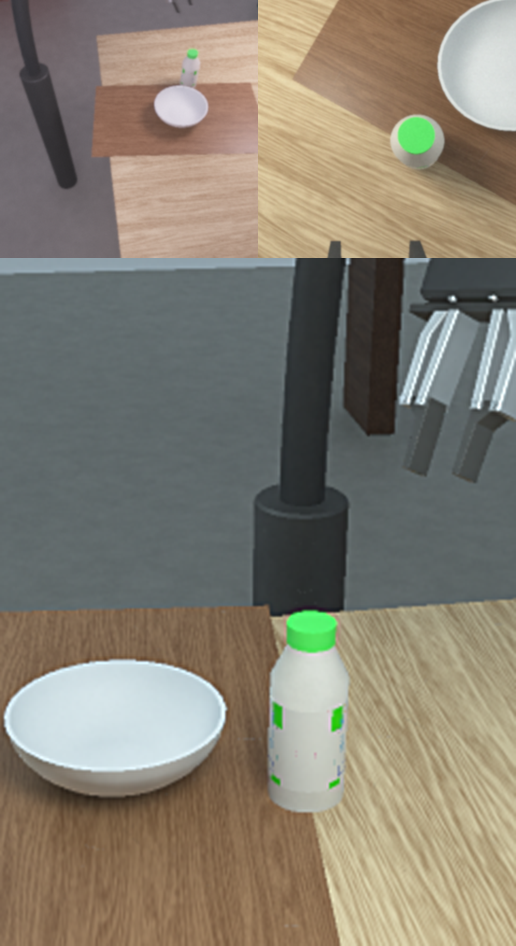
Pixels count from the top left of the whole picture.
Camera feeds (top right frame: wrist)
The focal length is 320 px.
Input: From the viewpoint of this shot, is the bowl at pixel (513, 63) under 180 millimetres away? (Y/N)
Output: N
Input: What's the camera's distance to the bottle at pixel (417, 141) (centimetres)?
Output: The bottle at pixel (417, 141) sits about 26.7 centimetres away.
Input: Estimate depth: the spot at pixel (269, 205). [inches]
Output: 15.6 inches.
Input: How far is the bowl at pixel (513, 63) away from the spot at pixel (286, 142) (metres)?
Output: Roughly 0.288 metres in a straight line.
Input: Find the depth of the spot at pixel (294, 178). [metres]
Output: Looks like 0.399 metres.
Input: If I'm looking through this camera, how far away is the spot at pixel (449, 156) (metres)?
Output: I'd estimate 0.382 metres.
